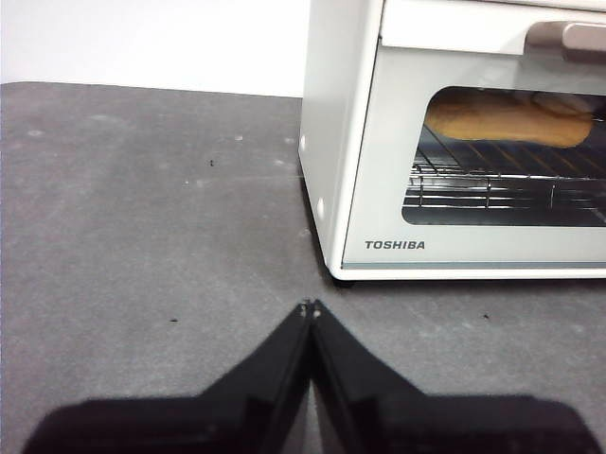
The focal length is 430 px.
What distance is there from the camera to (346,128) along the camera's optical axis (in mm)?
242

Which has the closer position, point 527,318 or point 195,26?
point 527,318

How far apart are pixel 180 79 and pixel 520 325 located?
1.939ft

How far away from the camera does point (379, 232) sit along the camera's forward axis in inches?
10.73

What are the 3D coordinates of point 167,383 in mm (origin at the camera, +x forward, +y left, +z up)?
(238, 79, -86)

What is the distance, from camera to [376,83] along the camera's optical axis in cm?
22.2

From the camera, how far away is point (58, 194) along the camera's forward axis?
0.390 metres

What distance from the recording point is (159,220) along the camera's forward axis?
0.369 m

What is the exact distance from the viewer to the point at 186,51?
65.2cm

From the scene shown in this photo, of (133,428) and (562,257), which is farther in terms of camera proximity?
(562,257)

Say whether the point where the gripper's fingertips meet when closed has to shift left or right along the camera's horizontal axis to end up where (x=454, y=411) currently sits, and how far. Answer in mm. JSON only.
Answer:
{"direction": "right", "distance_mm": 17}

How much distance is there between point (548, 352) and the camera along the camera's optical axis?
0.284 m

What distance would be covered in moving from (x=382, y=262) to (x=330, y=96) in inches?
4.53

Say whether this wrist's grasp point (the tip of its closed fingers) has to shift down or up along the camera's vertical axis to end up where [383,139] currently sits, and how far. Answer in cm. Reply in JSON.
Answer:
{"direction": "up", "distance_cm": 7.9}

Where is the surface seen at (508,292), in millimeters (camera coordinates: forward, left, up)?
(332, -153, -50)

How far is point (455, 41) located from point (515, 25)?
1.13 inches

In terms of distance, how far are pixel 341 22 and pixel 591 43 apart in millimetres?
130

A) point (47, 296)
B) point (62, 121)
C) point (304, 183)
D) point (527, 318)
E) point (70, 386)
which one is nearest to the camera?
point (70, 386)

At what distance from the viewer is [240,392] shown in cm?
7.9

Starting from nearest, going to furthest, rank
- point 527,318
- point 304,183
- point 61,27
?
1. point 527,318
2. point 304,183
3. point 61,27

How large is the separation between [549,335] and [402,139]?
17.7cm

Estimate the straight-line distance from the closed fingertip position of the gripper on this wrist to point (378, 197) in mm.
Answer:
149

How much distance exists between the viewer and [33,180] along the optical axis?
40.6 centimetres

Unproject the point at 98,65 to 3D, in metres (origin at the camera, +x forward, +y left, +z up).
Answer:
(0.650, 0.319, 0.244)

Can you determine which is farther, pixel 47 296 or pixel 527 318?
pixel 527 318

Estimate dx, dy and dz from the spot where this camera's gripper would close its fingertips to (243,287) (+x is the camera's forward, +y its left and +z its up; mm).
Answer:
(186, 49, -13)

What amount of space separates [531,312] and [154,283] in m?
0.272
